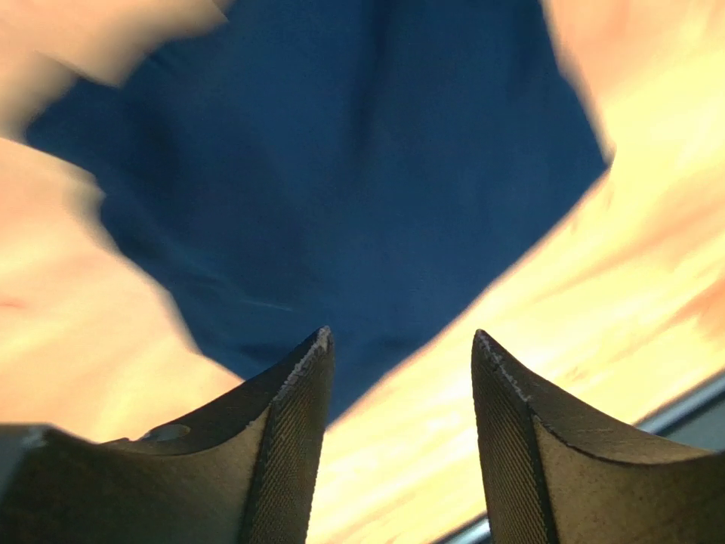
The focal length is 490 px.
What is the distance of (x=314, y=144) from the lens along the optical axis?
246 mm

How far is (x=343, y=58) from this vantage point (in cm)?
23.8

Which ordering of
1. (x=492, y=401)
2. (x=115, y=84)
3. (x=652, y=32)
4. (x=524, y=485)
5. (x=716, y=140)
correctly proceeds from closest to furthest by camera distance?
(x=524, y=485)
(x=492, y=401)
(x=115, y=84)
(x=652, y=32)
(x=716, y=140)

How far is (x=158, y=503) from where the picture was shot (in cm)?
5.1

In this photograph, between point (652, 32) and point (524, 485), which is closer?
point (524, 485)

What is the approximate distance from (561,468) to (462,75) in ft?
0.75

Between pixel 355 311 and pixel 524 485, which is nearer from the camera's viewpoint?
pixel 524 485

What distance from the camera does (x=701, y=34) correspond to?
26.9cm

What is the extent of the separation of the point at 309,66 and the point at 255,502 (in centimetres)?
21.1

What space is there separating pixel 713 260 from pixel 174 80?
0.34m

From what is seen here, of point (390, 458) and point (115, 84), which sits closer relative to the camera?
point (115, 84)

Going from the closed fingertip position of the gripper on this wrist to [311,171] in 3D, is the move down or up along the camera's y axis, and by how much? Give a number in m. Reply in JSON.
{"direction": "up", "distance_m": 0.071}

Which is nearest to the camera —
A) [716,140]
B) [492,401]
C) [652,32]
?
[492,401]

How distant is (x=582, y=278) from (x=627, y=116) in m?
0.10

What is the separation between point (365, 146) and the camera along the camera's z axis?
9.87 inches

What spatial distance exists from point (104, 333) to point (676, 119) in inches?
13.37

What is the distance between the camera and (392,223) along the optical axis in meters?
0.26

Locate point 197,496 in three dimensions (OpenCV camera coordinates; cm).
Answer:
(-1.7, 2.4, 5.3)

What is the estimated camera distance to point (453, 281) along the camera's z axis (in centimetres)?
27.9

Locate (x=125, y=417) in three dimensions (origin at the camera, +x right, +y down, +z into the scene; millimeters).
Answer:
(-122, 76, 263)

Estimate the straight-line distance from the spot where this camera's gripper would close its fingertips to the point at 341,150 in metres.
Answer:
0.13

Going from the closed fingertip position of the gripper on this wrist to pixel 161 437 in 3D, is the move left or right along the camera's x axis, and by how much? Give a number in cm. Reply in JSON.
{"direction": "left", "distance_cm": 4.1}

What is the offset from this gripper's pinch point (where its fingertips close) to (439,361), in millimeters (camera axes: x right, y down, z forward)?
(34, 33, 141)

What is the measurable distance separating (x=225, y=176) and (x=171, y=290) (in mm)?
63

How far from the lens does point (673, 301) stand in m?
0.31

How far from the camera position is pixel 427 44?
24.3 cm

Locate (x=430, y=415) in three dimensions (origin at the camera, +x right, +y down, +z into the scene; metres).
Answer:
(0.043, 0.088, 0.298)
